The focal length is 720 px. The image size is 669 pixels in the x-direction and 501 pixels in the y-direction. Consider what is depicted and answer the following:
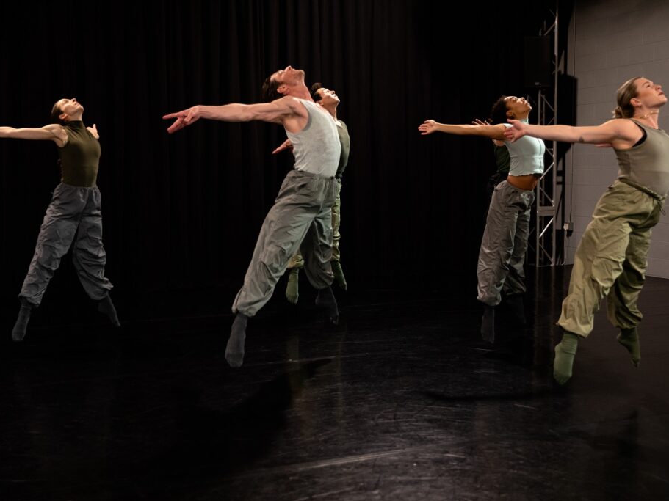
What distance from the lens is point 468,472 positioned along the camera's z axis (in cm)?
238

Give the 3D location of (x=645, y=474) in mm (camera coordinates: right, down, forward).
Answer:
(1005, 725, 2322)

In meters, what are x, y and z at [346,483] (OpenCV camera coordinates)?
(0.04, 0.74, 2.30)

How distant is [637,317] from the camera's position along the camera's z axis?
3.42 metres

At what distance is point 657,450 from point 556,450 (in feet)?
1.16

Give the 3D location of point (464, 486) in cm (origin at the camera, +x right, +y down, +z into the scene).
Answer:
(41, 74, 227)

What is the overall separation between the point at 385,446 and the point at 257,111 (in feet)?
5.48

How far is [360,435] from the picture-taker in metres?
2.70

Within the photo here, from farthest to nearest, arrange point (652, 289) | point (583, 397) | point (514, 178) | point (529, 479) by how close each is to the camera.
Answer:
point (652, 289)
point (514, 178)
point (583, 397)
point (529, 479)

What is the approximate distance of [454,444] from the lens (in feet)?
8.54

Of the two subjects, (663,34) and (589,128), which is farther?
(663,34)

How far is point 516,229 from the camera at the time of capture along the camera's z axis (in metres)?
4.41

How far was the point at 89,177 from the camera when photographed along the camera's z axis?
4441mm

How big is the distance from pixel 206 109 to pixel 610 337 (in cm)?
266

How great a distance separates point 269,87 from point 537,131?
152cm

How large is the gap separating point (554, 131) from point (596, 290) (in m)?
0.72

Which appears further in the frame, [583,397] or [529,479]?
[583,397]

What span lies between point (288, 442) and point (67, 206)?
2.43 meters

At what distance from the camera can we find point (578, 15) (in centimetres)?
744

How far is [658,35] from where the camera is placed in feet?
21.3

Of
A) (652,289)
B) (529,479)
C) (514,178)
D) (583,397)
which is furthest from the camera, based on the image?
(652,289)

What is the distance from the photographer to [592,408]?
2.97 m

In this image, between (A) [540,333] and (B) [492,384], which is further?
(A) [540,333]
